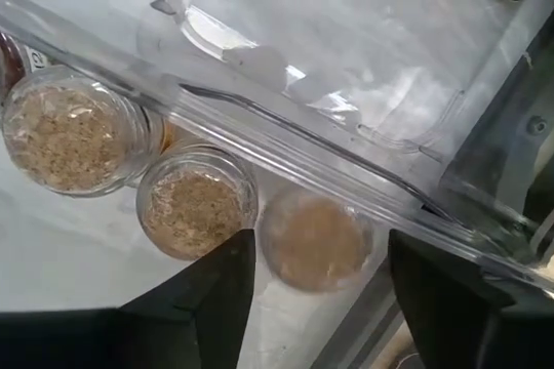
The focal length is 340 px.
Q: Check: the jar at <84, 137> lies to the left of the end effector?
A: yes
